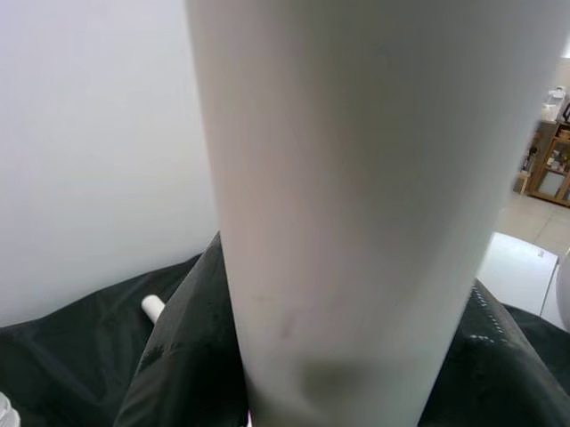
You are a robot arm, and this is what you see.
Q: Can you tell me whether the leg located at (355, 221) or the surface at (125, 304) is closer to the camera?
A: leg located at (355, 221)
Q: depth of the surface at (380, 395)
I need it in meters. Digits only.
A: 0.060
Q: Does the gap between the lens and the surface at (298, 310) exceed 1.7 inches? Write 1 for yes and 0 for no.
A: 1
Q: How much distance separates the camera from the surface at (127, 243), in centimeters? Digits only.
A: 52.8
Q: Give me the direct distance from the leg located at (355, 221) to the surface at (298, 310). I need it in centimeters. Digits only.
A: 1.8
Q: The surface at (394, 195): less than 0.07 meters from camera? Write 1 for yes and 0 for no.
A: 1
